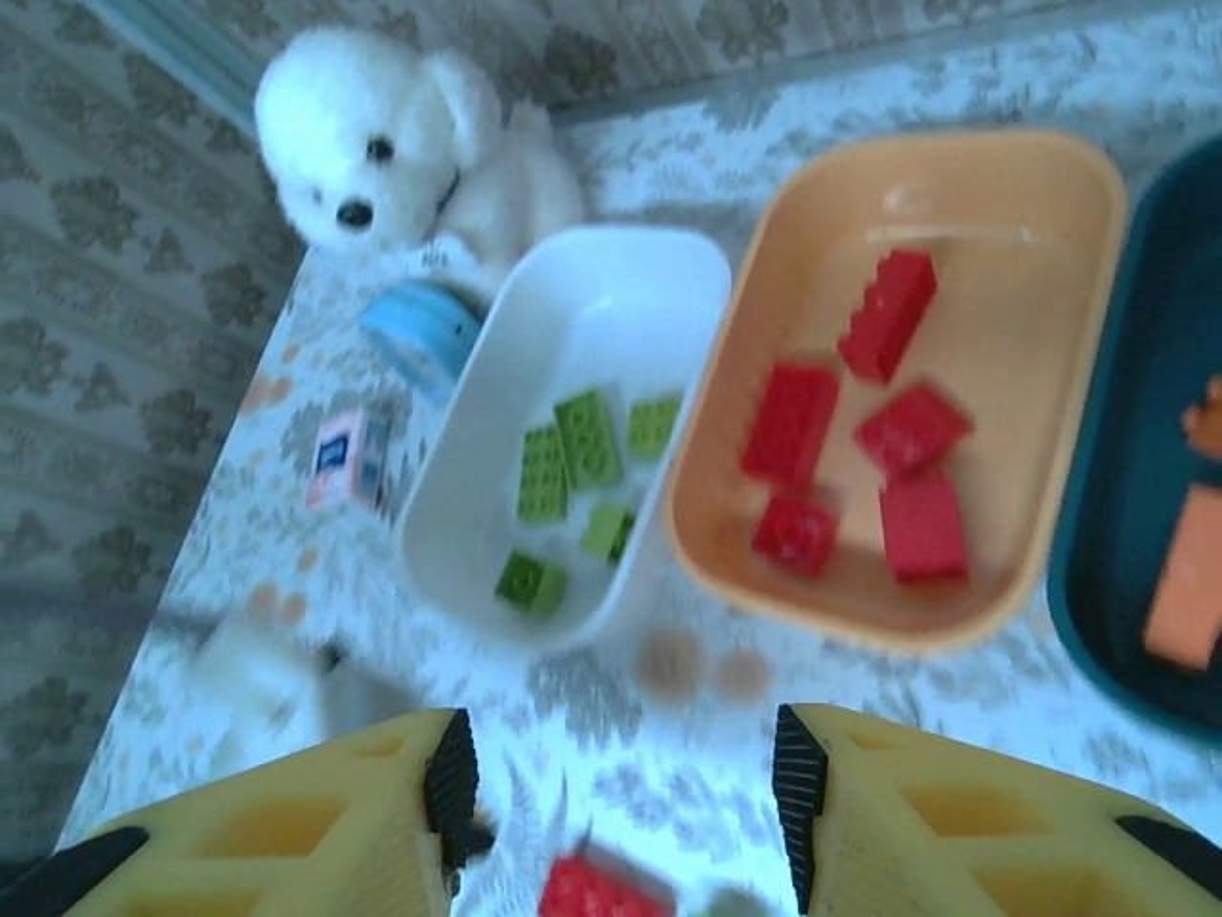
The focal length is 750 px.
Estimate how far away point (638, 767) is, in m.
0.386
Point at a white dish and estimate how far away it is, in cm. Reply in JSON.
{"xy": [613, 304], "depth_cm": 50.1}
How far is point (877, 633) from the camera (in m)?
0.294
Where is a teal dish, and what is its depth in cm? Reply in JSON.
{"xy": [1146, 344], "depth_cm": 32.9}
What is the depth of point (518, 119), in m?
0.508
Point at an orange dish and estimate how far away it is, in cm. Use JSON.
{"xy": [993, 209], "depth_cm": 37.5}
